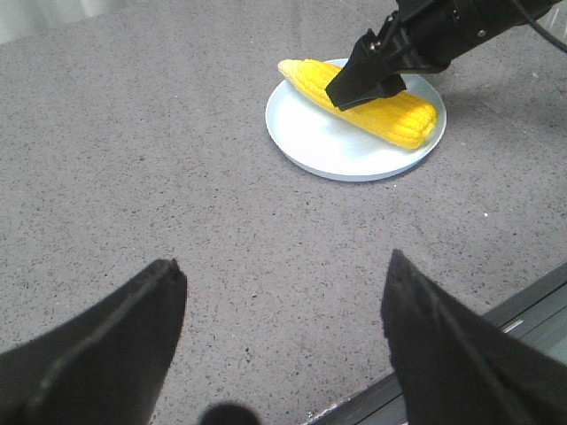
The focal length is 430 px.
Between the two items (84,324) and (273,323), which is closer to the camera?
(84,324)

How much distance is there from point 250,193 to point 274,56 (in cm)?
22.7

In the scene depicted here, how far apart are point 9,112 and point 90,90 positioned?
9.5 cm

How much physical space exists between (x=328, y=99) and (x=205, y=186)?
15.1 centimetres

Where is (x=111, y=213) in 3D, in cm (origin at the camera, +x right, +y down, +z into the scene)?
(-16.1, 2.0, 40.7)

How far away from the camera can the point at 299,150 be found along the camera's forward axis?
436 millimetres

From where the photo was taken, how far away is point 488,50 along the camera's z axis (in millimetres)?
528

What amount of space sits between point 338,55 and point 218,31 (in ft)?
0.578

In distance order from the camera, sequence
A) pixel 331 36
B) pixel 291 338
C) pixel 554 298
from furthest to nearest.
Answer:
pixel 331 36 > pixel 554 298 > pixel 291 338

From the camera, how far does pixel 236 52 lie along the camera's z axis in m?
0.566

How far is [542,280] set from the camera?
13.36 inches

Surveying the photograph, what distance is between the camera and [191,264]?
0.365m

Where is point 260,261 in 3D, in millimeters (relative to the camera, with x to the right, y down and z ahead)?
(-20, 58, 363)

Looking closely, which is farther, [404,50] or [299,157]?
[299,157]

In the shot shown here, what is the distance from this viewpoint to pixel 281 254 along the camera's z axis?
1.199 feet

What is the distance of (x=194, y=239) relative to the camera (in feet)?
1.252

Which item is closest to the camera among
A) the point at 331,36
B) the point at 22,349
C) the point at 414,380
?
the point at 22,349

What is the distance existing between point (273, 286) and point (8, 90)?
438mm

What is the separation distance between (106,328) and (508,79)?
52.4 centimetres

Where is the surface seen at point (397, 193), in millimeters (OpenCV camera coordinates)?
(104, 1, 398)

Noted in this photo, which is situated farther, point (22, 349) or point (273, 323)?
point (273, 323)

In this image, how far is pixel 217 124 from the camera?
0.478m

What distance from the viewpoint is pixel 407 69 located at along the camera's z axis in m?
0.346
